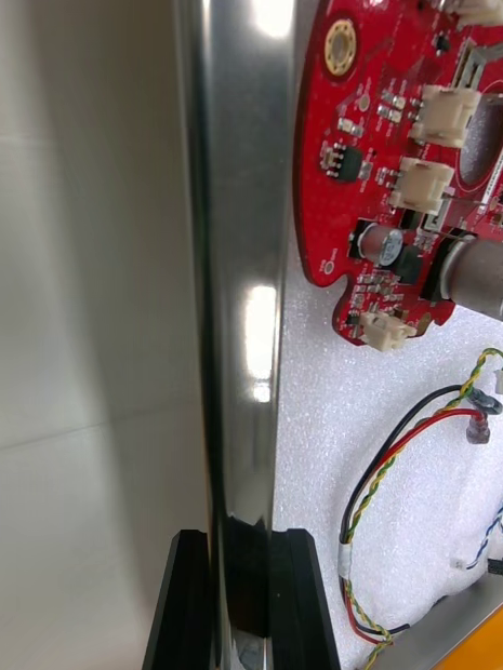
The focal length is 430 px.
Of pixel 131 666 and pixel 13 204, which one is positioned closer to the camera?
pixel 13 204

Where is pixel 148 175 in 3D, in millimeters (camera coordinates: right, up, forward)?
(-23, 36, 96)

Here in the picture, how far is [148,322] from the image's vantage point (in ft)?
0.37

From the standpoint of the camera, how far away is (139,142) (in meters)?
0.09

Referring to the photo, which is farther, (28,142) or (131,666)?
(131,666)

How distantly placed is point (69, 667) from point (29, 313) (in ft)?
0.49

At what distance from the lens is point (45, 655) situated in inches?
6.08

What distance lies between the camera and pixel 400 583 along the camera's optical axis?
0.30 metres

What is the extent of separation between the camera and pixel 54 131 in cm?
8.4

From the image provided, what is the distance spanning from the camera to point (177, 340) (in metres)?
0.12

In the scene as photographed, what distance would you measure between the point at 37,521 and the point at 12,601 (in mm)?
36

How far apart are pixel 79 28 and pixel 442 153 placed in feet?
0.35

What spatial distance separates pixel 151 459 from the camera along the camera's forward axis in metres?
0.14

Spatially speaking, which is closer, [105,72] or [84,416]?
[105,72]

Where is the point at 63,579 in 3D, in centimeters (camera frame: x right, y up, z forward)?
(-6.4, -8.4, 14.3)

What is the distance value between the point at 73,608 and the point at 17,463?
0.07 metres

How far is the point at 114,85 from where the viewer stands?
8.5cm
